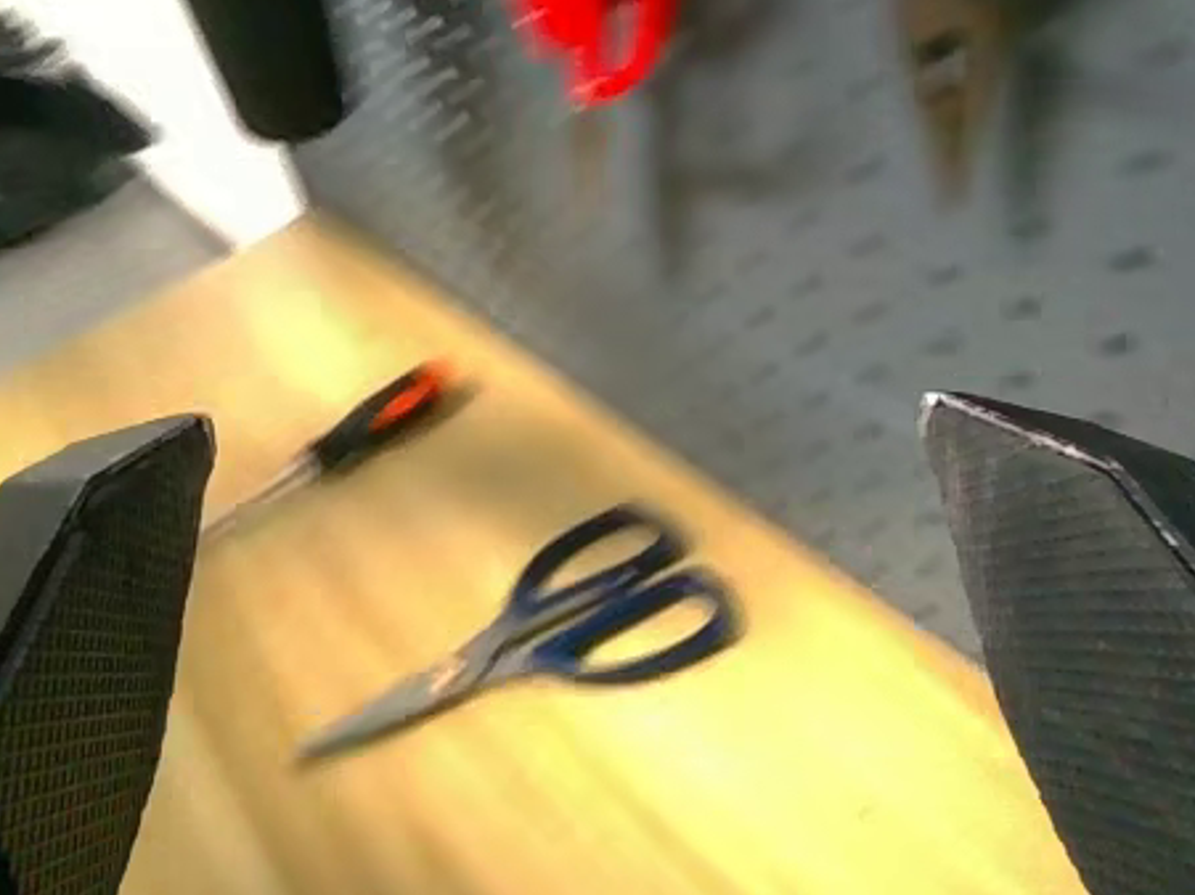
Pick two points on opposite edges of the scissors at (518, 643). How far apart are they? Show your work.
Physical size ≈ 15.2 cm
Edge pixels: (337, 721), (693, 569)
Size in the image = √((693 − 337)² + (721 − 569)²) = 387 px
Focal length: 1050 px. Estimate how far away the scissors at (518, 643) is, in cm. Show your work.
Depth = focal length × physical size / size in the image = 1050 × 15.2 / 387 = 41.2 cm
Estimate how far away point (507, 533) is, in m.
0.461
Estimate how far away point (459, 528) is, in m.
0.469
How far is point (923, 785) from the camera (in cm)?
32.5
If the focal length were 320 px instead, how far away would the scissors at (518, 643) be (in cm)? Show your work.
Depth = focal length × physical size / size in the image = 320 × 15.2 / 387 = 12.6 cm
